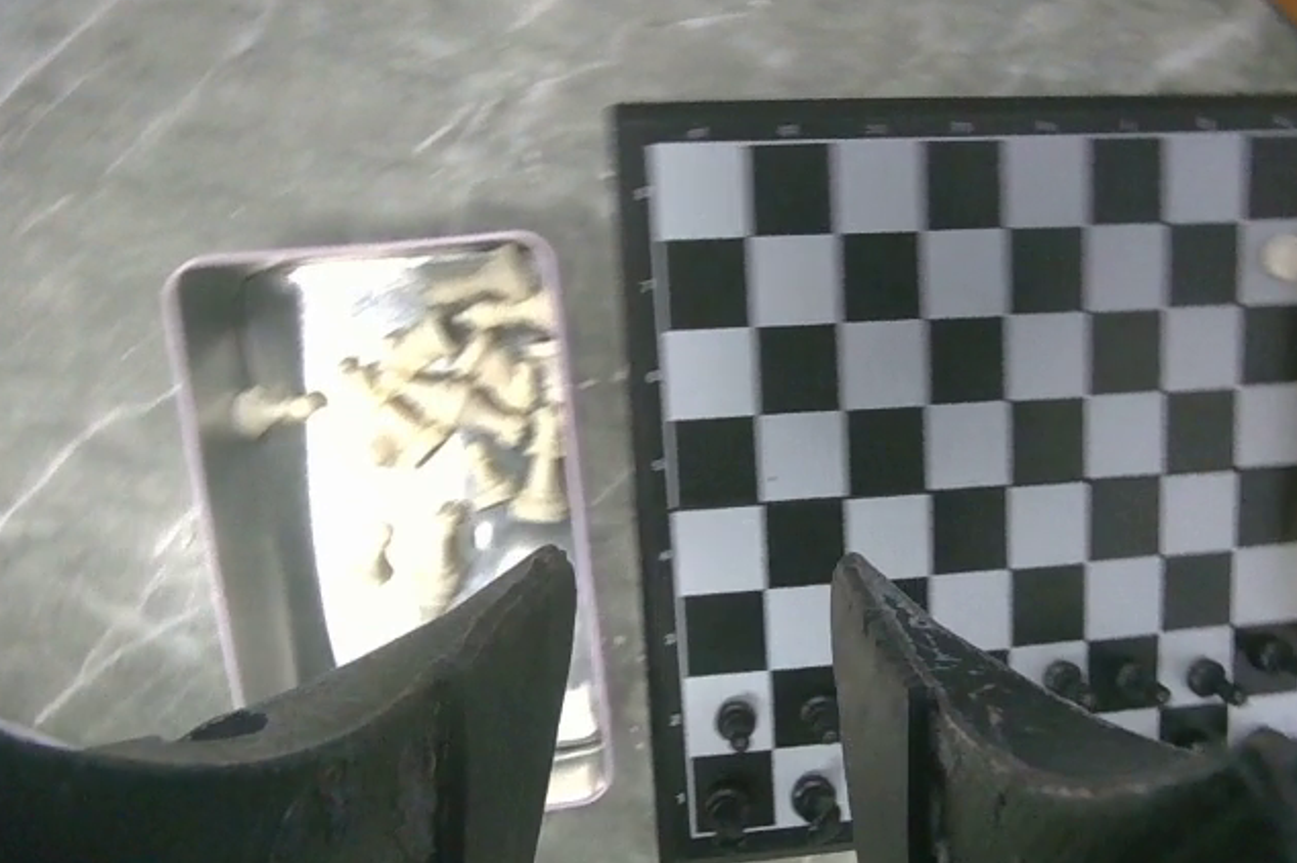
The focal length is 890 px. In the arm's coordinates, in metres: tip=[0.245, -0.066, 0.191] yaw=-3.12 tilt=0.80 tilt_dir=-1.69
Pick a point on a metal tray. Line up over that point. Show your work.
Metal tray: at (367, 356)
Going straight down, the gripper lands at: (650, 467)
Offset right in the picture ≈ -0.100 m
Offset up in the picture ≈ 0.038 m
Picture right, in the arm's axes = (cos(yaw), sin(yaw)) = (cos(-3.12), sin(-3.12)) = (-1.000, -0.022)
Picture up, in the arm's axes = (-sin(yaw), cos(yaw)) = (0.022, -1.000)
Move = offset right * picture right + offset up * picture up = -0.100 * (-1.000, -0.022) + 0.038 * (0.022, -1.000) = (0.101, -0.036) m
Target = tip + move = (0.245, -0.066) + (0.101, -0.036) = (0.346, -0.102) m
Distance to move = sqrt(0.101^2 + (-0.036)^2) = 0.107 m
Lined up before moving (within 0.02 m)? 0.107 >= 0.02, so no
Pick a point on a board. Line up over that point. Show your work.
Board: at (982, 365)
Going straight down, the gripper lands at: (650, 467)
Offset right in the picture ≈ 0.123 m
Offset up in the picture ≈ 0.038 m
Picture right, in the arm's axes = (cos(yaw), sin(yaw)) = (cos(-3.12), sin(-3.12)) = (-1.000, -0.022)
Picture up, in the arm's axes = (-sin(yaw), cos(yaw)) = (0.022, -1.000)
Move = offset right * picture right + offset up * picture up = 0.123 * (-1.000, -0.022) + 0.038 * (0.022, -1.000) = (-0.122, -0.041) m
Target = tip + move = (0.245, -0.066) + (-0.122, -0.041) = (0.123, -0.107) m
Distance to move = sqrt((-0.122)^2 + (-0.041)^2) = 0.129 m
Lined up before moving (within 0.02 m)? 0.129 >= 0.02, so no
